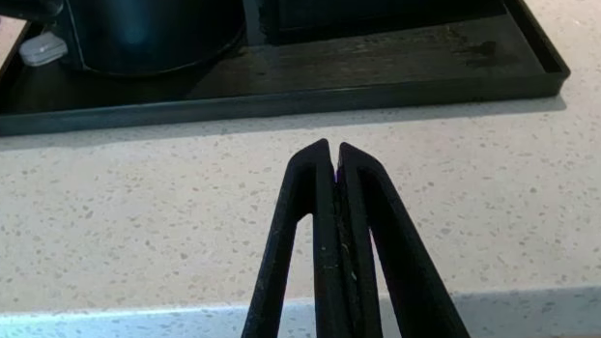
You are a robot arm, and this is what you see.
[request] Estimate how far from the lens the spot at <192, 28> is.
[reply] 40.9 centimetres
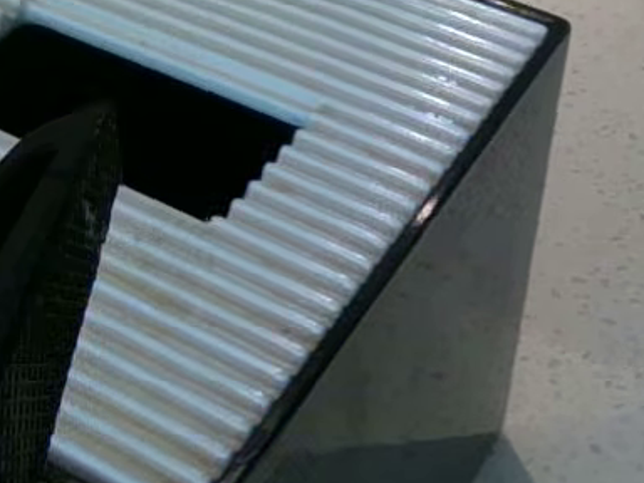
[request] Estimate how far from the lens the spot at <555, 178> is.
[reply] 39.5 centimetres
